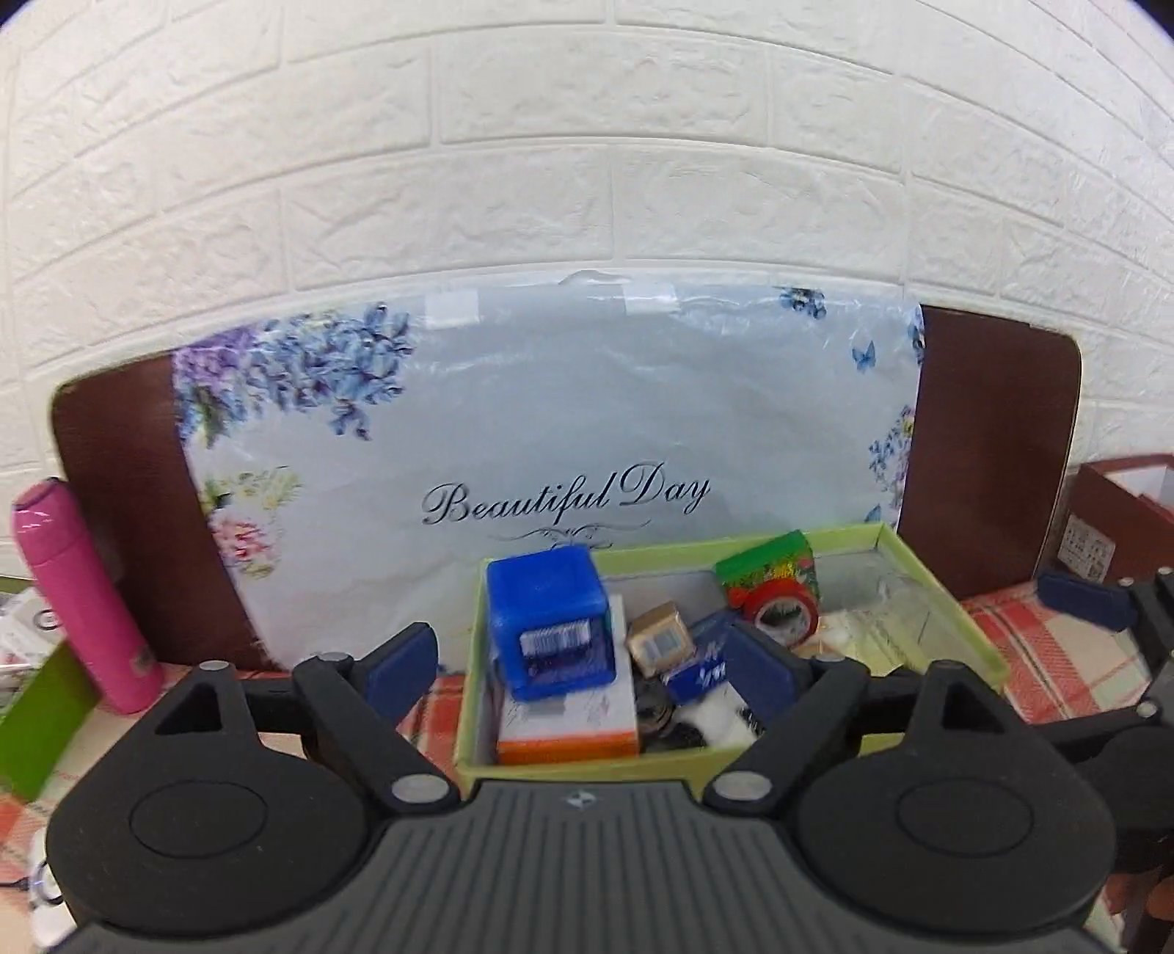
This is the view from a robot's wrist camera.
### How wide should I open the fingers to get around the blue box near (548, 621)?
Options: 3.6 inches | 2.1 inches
2.1 inches

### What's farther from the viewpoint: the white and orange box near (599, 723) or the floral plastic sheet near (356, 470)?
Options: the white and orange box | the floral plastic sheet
the floral plastic sheet

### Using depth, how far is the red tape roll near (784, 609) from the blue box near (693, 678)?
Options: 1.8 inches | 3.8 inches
3.8 inches

